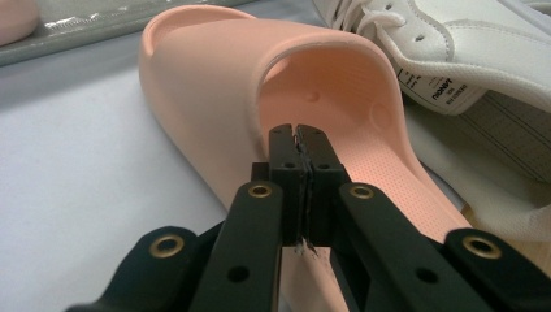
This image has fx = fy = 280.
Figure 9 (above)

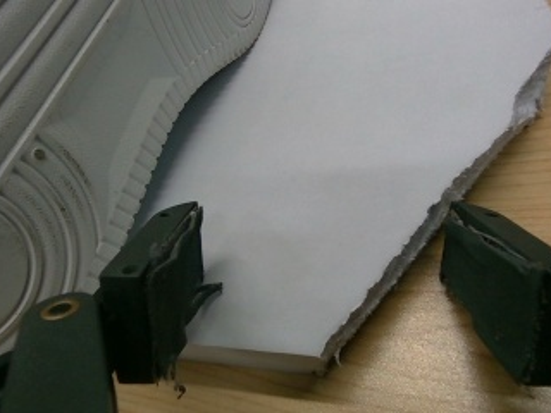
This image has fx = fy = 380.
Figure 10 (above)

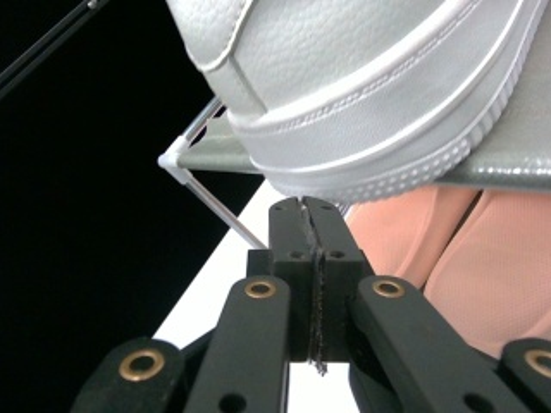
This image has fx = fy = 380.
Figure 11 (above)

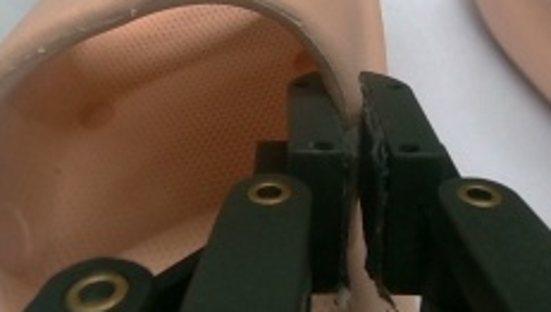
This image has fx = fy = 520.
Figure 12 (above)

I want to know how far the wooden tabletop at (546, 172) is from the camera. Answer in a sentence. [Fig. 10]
I'd estimate 4.4 inches.
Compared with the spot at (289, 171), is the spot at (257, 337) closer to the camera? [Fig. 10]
yes
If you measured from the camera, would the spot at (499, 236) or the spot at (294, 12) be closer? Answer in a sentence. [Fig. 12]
The spot at (499, 236) is closest.
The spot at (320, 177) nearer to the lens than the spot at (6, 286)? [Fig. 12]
yes
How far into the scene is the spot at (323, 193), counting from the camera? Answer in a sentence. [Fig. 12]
I'd say 3.3 inches.
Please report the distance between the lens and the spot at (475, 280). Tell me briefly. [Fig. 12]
2.4 inches or so.
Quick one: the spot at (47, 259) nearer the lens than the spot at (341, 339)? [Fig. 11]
no
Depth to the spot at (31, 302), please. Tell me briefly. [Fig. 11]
About 38.8 inches from the camera.
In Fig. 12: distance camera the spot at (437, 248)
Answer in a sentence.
It's roughly 3.0 inches from the lens.
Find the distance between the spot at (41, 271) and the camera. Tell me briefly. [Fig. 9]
Depth: 4.6 inches.
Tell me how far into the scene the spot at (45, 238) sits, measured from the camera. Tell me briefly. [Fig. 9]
Close to 4.9 inches.
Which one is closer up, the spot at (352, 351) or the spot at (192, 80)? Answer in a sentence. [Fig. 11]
That's the spot at (352, 351).
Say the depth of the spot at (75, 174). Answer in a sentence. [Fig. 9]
It's about 5.7 inches away.
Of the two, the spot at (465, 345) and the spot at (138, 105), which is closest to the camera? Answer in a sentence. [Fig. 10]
The spot at (465, 345) is nearer.
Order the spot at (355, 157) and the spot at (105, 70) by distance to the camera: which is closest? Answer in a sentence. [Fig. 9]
The spot at (355, 157) is closest.
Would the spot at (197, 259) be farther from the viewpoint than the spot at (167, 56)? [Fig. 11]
yes
